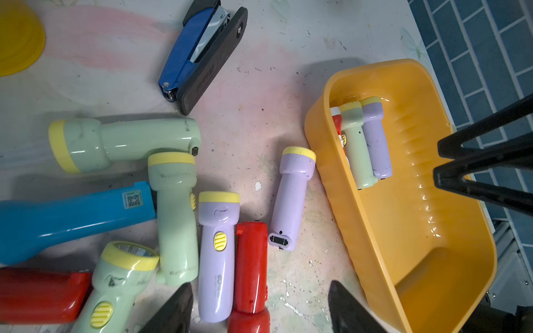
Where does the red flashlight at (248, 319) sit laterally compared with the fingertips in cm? 1.2 left
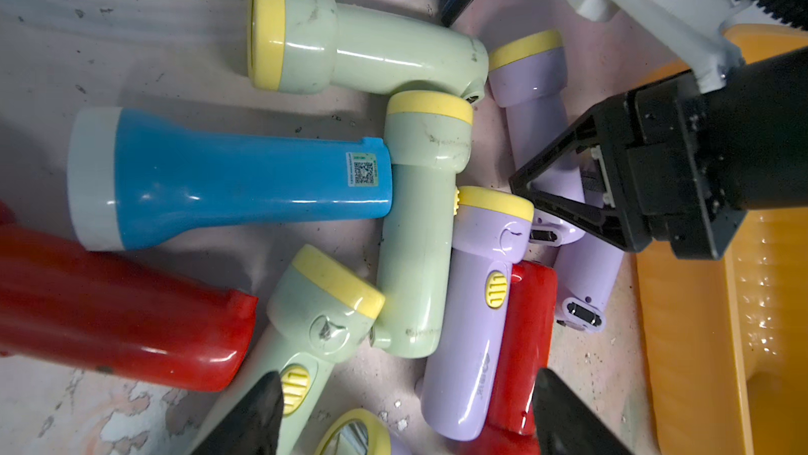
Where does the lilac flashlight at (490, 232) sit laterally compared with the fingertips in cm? 4.3 right
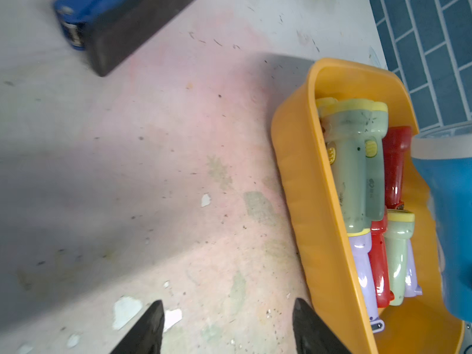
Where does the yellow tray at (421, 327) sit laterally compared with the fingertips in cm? 28.0 right
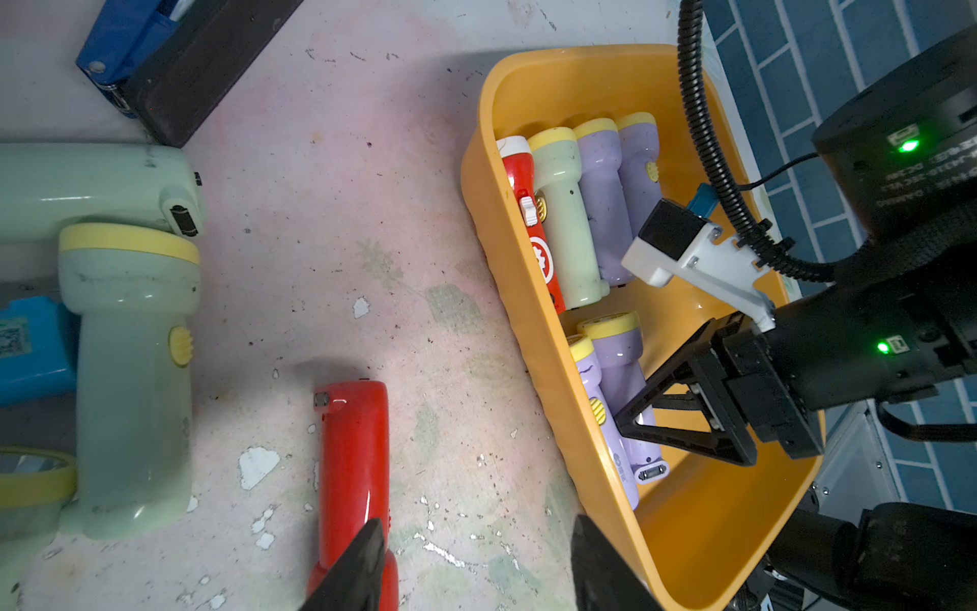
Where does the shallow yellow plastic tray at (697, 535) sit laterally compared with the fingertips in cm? 17.2 right
